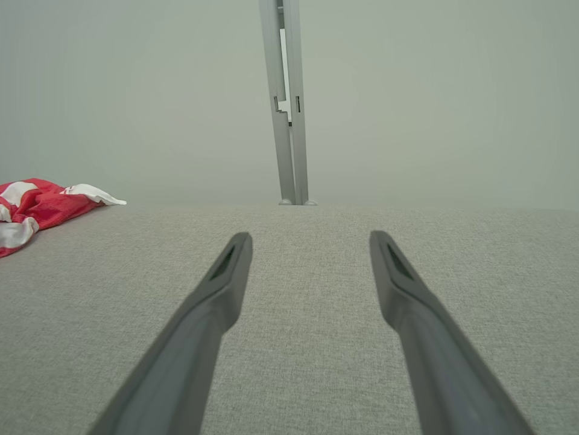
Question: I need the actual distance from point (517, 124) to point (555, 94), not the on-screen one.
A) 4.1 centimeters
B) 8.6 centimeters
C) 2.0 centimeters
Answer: B

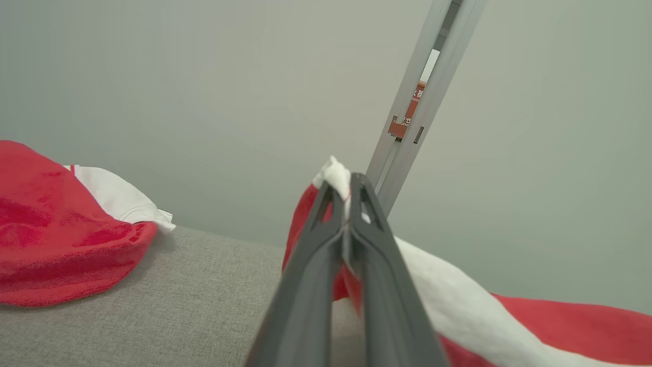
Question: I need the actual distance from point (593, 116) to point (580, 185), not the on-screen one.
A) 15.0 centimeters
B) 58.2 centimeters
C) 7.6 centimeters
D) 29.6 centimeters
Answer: A

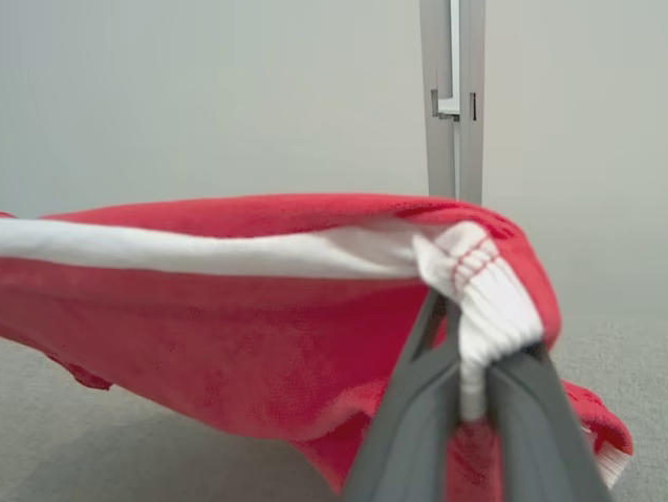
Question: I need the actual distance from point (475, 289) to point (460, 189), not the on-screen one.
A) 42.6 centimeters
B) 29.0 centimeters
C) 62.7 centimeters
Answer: C

